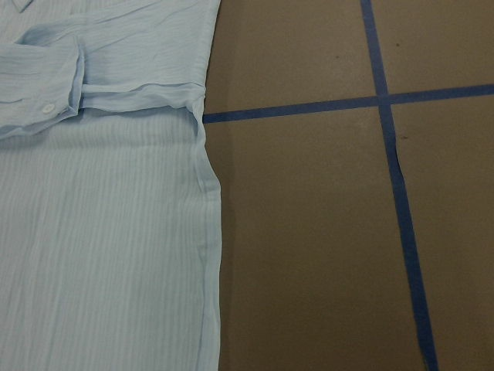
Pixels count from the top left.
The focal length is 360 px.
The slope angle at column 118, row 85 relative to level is 18 degrees.
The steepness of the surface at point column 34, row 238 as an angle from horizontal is 6 degrees.
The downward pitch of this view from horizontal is 66 degrees.
